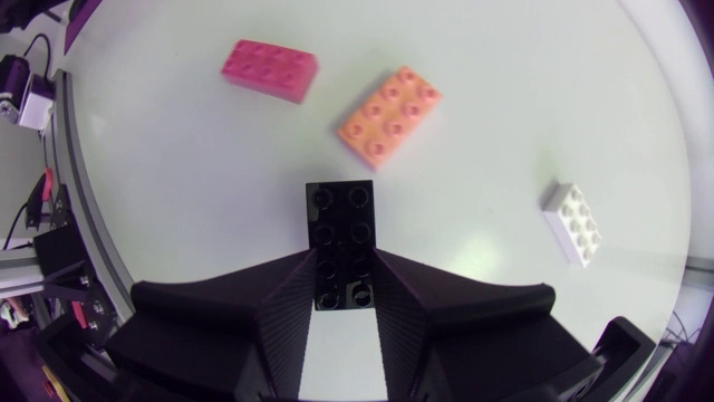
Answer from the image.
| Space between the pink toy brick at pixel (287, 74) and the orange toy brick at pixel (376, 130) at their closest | 34mm |
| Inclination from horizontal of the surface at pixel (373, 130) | 3° |
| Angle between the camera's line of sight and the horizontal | 89° |
